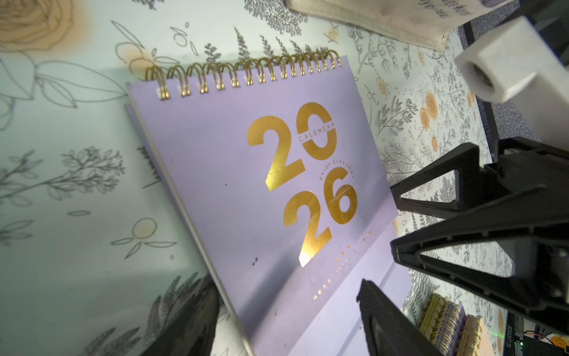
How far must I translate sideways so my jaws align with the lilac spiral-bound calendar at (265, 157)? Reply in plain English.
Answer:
With respect to the gripper tips, the lateral displacement of the lilac spiral-bound calendar is 1.1cm left.
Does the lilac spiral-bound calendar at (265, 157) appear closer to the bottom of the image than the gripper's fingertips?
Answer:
No.
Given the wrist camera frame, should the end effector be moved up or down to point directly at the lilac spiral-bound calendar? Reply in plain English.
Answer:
Judging by the wrist camera, the tool tip reaches alignment with the lilac spiral-bound calendar by moving up.
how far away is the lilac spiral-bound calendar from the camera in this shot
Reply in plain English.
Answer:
The photo places the lilac spiral-bound calendar at a depth of 10.6cm.
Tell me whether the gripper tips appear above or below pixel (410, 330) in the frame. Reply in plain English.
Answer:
In the frame, the gripper tips are above pixel (410, 330).
